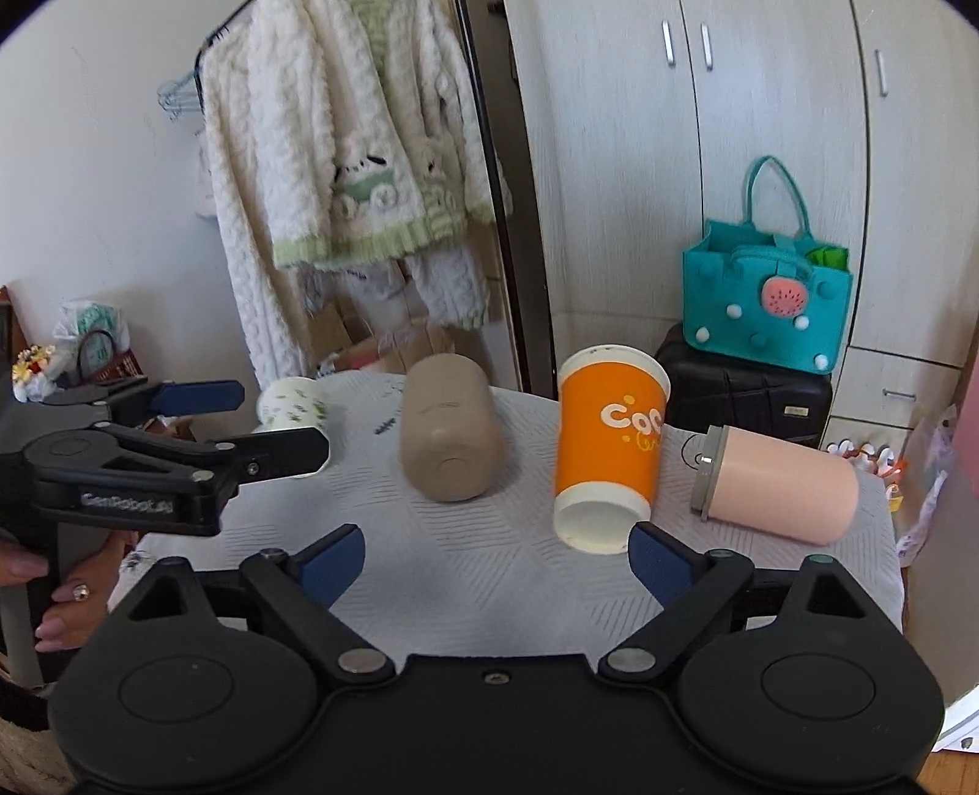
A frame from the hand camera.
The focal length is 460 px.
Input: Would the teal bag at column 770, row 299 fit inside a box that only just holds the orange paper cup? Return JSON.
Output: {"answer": "no"}
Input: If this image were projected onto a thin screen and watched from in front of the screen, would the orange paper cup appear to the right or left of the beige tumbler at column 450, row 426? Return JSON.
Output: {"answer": "right"}
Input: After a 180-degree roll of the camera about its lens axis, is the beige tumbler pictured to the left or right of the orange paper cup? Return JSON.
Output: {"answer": "right"}
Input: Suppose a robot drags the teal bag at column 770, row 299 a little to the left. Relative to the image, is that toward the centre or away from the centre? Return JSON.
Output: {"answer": "toward the centre"}
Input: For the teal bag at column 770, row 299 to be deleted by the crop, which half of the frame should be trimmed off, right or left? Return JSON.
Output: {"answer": "right"}
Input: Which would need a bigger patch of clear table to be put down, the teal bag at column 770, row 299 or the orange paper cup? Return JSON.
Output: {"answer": "the teal bag"}
